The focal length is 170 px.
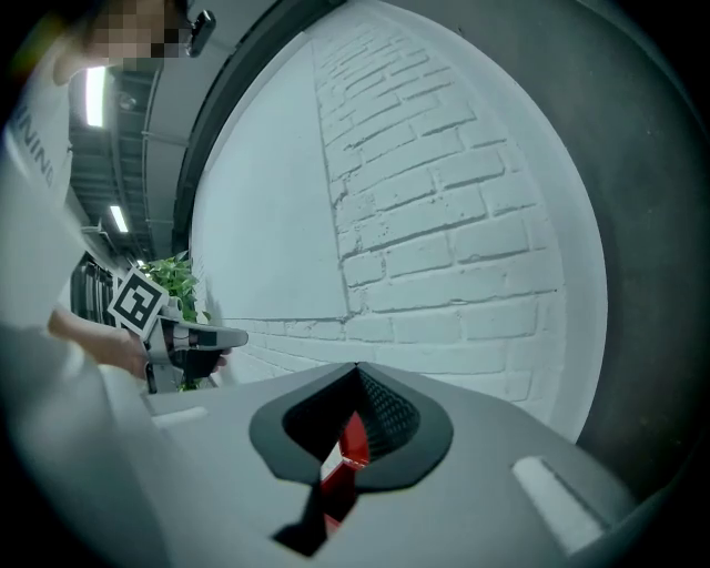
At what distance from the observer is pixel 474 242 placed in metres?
0.222

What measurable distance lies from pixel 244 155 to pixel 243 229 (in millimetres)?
456

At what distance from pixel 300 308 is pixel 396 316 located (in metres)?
0.273

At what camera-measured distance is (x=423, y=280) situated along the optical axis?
0.271 m

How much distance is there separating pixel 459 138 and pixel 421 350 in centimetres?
38.1

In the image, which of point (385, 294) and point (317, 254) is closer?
point (385, 294)

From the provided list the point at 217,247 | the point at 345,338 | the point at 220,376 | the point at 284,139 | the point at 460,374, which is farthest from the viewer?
the point at 220,376

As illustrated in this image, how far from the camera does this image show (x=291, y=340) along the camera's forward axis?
489 mm

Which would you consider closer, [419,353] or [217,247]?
[419,353]

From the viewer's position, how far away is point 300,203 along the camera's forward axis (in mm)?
424

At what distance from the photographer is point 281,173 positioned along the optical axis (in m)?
0.475

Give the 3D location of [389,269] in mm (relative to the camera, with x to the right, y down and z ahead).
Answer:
(60, -23, 302)

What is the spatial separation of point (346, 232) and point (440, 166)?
21.9cm

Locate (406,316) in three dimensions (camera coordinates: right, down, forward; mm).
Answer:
(89, 63, 291)

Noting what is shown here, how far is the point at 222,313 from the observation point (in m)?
0.933

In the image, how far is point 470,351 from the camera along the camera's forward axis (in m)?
0.230

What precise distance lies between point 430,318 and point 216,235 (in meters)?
1.334

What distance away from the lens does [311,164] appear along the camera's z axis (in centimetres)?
39.7

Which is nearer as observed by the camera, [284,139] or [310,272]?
[310,272]

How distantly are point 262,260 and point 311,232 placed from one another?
27.5cm

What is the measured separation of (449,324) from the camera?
9.82 inches

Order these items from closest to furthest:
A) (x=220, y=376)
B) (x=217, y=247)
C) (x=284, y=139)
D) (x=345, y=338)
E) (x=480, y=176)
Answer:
(x=480, y=176)
(x=345, y=338)
(x=284, y=139)
(x=217, y=247)
(x=220, y=376)

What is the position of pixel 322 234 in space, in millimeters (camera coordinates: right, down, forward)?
(-82, -111, 385)
